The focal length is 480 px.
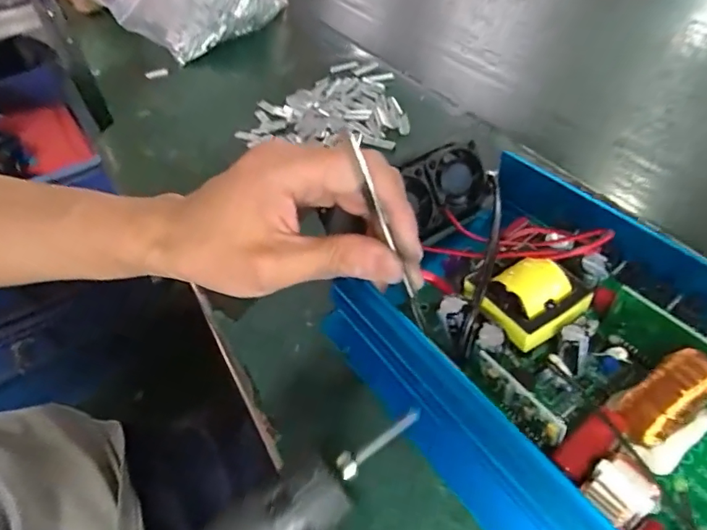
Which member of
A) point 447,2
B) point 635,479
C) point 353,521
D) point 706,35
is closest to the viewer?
point 635,479

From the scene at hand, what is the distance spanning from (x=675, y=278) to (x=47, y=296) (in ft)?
2.971

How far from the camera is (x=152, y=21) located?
0.605 metres

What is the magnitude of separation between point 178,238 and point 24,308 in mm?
756

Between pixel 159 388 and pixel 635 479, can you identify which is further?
pixel 159 388

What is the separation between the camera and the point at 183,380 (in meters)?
0.885

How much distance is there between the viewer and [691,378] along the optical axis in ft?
0.575

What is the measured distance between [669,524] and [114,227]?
29.0 centimetres

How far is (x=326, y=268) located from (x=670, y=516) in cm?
17.0

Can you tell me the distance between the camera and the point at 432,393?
22.2 centimetres

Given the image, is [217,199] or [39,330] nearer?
[217,199]

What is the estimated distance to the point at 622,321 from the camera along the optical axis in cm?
22.7

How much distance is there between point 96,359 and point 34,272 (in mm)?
654

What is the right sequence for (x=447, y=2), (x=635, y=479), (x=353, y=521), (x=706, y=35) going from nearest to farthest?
(x=635, y=479)
(x=353, y=521)
(x=447, y=2)
(x=706, y=35)

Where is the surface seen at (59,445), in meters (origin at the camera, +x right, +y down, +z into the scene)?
(-0.205, 0.126, 0.335)

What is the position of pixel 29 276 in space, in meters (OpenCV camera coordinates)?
(-0.198, 0.007, 0.295)

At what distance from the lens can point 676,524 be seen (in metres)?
0.180

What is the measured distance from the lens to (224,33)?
0.570 m

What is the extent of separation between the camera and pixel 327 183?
0.693 feet

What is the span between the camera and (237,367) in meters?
0.277

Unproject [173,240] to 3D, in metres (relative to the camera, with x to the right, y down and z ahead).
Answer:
(-0.090, -0.012, 0.239)

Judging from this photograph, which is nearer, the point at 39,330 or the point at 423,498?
the point at 423,498

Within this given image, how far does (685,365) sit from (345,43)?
20.31 inches
